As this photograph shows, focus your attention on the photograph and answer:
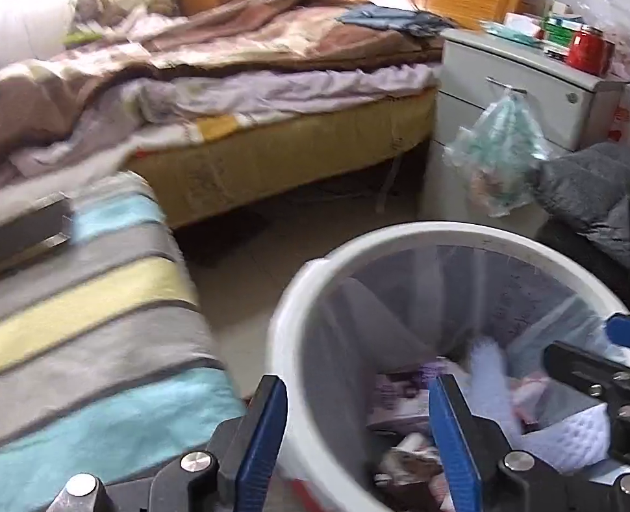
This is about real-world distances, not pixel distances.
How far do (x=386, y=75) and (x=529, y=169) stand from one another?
51.5 centimetres

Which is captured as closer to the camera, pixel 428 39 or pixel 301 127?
pixel 301 127

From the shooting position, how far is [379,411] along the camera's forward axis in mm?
286

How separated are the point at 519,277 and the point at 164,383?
263mm

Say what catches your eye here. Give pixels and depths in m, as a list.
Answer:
- striped worktop (41, 346): 0.207 m

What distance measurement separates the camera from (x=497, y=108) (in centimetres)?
74.4

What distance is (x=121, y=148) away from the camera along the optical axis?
677 mm

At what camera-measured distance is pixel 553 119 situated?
67.6 cm

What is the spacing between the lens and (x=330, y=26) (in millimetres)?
1050

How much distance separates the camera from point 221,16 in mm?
1435

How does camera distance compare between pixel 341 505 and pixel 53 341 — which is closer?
pixel 341 505

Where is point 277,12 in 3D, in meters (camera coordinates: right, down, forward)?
(-0.177, -0.970, 1.383)

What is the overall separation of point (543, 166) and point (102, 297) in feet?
1.831

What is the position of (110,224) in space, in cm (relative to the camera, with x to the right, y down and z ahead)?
(-17.2, -2.8, 30.3)

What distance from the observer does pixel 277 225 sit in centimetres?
112.7

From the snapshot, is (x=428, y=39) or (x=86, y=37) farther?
(x=86, y=37)

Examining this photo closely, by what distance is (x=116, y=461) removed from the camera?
15.6cm

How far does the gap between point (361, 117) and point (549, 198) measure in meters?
0.503
